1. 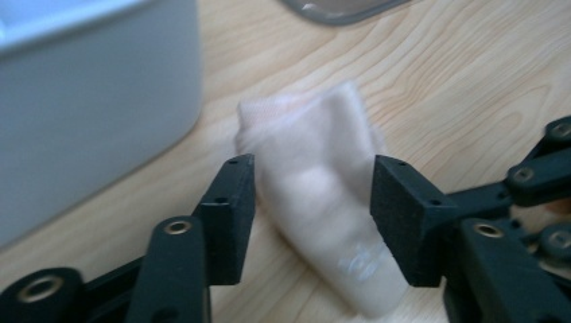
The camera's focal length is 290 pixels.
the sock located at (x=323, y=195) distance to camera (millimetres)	113
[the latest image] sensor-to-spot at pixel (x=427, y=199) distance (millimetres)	71
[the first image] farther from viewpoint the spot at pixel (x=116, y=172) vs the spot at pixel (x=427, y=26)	spot at pixel (x=427, y=26)
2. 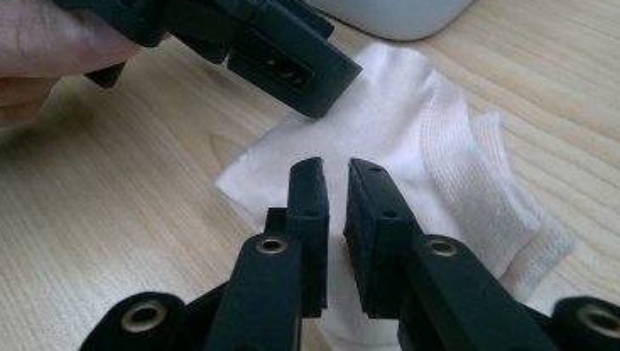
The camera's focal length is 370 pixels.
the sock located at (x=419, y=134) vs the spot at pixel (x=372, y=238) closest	spot at pixel (x=372, y=238)
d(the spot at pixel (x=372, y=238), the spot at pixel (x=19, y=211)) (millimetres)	151
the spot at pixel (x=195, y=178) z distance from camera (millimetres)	151
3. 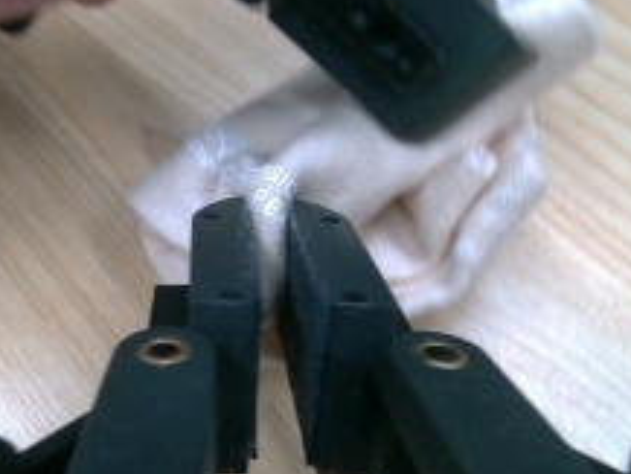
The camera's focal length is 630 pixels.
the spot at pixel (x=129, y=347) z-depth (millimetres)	66
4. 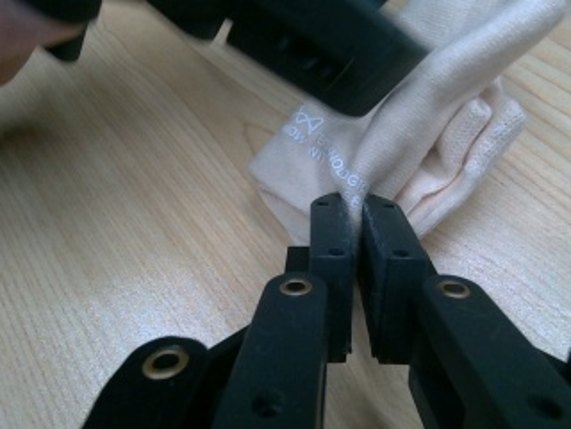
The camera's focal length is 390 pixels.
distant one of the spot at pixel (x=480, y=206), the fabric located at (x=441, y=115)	spot at pixel (x=480, y=206)
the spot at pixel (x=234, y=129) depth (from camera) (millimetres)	144
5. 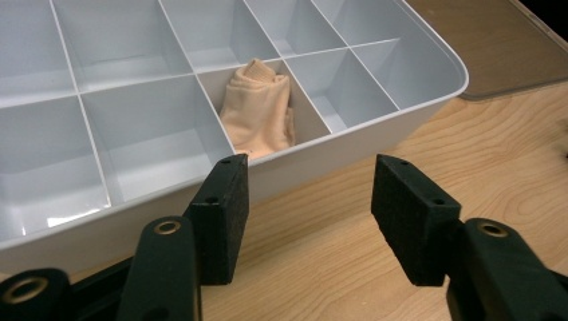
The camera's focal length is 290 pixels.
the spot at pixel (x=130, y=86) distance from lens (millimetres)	159
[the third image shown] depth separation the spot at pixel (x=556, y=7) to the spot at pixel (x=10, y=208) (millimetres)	29
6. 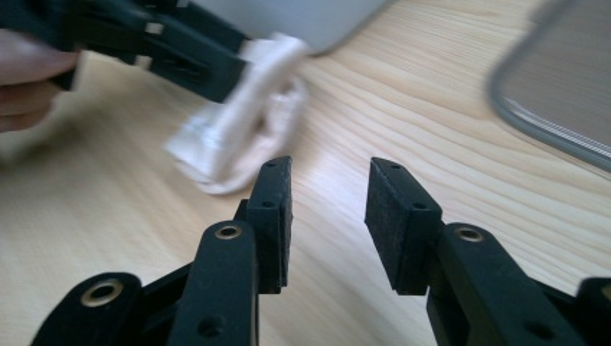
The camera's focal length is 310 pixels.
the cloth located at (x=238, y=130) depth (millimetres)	152
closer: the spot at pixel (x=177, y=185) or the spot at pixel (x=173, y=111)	spot at pixel (x=177, y=185)
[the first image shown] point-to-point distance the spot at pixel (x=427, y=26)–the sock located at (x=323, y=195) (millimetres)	192
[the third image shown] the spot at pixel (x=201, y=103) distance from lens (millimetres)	152
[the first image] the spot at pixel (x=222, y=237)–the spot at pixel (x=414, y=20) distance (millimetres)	235
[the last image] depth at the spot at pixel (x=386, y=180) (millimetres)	88
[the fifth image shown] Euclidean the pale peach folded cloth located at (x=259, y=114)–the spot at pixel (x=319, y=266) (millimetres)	107
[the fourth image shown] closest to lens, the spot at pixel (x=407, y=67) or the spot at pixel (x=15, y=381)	spot at pixel (x=407, y=67)
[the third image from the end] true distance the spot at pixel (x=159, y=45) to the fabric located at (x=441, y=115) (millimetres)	137
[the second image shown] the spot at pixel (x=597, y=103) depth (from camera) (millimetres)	161
